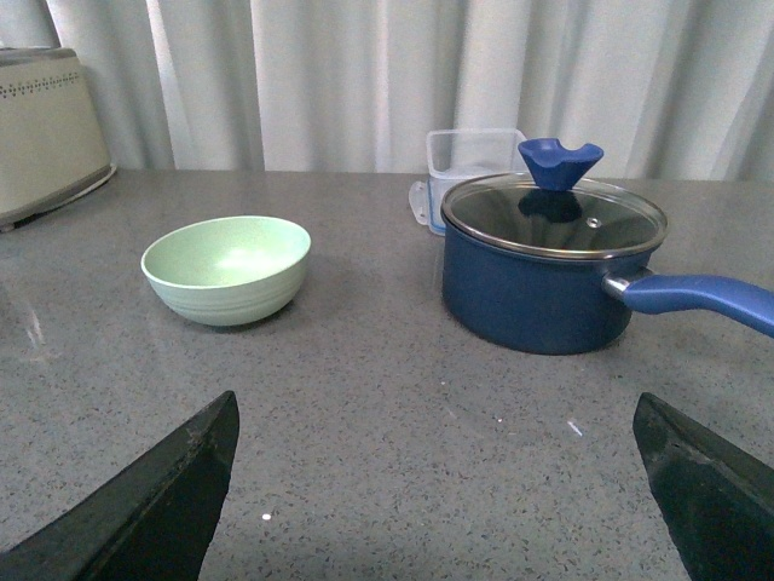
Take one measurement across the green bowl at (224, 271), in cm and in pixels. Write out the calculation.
Actual size: about 12.3 cm
Edge pixels: (143, 270), (305, 270)
Apparent size = 305 - 143 = 162 px
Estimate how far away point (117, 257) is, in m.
0.513
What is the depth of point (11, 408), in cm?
31.8
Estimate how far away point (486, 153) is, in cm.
73.3
